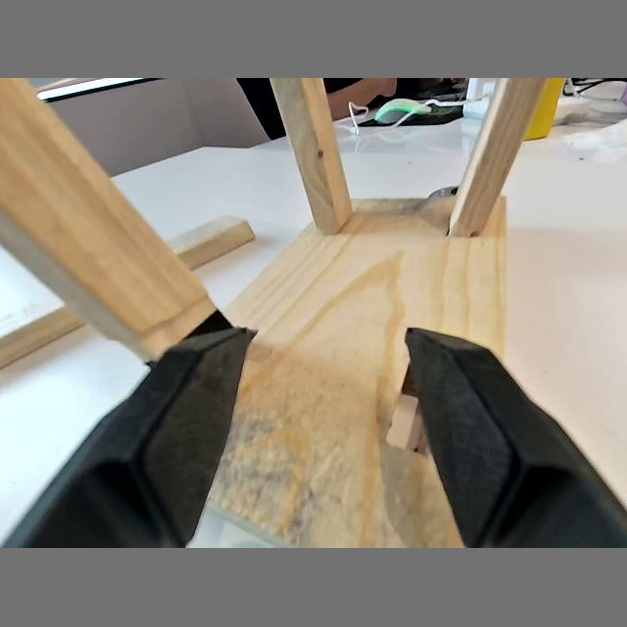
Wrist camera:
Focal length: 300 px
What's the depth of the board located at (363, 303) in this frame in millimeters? 164 mm or so.
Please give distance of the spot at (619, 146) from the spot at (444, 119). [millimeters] I get 339 mm.
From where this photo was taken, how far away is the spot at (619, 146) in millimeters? 341 mm, roughly.
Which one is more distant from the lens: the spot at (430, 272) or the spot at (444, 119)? The spot at (444, 119) is the more distant one.
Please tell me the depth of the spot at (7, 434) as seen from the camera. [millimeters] Looks like 152 mm.
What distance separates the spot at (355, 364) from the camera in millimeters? 130 mm.
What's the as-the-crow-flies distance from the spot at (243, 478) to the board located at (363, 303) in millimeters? The distance is about 104 mm.
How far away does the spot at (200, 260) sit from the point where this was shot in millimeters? 265 mm from the camera.
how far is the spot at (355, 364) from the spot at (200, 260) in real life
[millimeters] The distance is about 197 mm.
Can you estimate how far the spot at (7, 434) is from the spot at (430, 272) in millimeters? I get 246 mm.
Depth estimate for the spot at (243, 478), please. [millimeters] I'd estimate 100 mm.
